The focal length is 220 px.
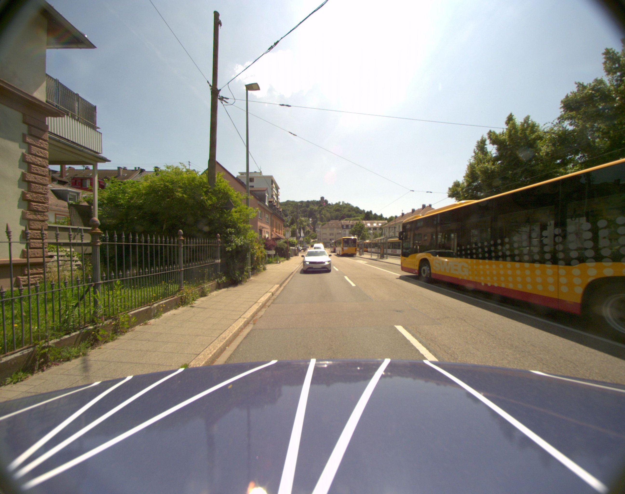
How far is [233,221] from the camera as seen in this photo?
8132mm

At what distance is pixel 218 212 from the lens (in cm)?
859

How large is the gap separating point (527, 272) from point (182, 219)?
10.2m

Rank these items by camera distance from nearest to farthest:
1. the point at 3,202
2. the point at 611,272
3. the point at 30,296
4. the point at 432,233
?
the point at 611,272 → the point at 3,202 → the point at 30,296 → the point at 432,233

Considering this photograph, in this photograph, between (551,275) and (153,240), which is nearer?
(551,275)

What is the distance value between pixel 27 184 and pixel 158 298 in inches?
180

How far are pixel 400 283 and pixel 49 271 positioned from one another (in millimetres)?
11794

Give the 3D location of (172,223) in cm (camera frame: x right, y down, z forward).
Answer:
(-512, -93, 795)

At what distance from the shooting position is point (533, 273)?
4548mm

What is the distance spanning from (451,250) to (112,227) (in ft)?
50.8

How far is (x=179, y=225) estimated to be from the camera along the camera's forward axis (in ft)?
27.2

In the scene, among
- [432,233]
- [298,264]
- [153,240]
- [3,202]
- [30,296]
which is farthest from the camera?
[298,264]

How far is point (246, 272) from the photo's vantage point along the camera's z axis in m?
9.37

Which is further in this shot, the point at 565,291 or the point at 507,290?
the point at 507,290

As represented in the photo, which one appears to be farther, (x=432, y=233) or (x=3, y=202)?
(x=432, y=233)

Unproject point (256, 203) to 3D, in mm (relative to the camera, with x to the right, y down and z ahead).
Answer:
(-7554, -6043, 28910)

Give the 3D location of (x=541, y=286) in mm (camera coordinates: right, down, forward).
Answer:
(4562, 734, 4388)

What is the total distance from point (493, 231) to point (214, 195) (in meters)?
9.95

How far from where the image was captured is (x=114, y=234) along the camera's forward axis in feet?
28.7

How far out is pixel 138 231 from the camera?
28.1 ft

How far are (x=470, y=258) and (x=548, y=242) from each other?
471 cm

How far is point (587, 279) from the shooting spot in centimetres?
366

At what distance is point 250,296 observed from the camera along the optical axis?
23.6 ft
